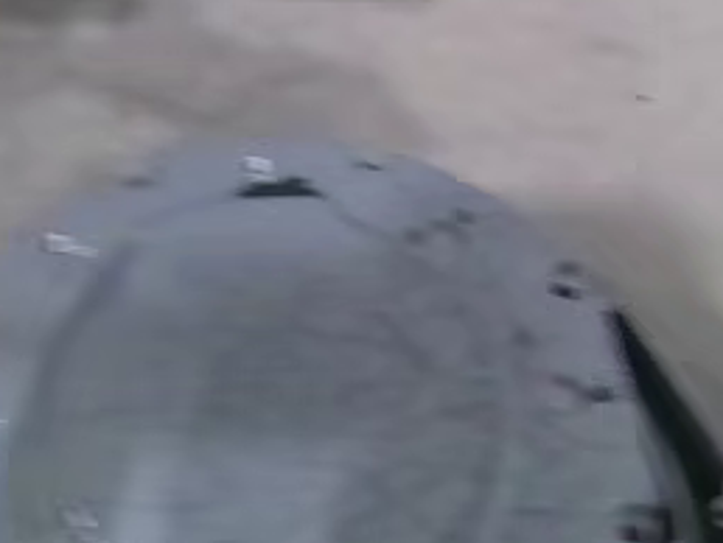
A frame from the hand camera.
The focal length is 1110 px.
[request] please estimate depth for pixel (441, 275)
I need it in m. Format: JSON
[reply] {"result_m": 0.143}
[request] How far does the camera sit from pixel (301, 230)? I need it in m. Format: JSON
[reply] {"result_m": 0.145}
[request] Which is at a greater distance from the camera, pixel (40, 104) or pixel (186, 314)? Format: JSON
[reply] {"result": "pixel (40, 104)"}
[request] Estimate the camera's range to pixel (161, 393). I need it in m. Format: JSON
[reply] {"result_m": 0.132}
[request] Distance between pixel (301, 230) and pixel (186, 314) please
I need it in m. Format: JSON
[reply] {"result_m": 0.019}
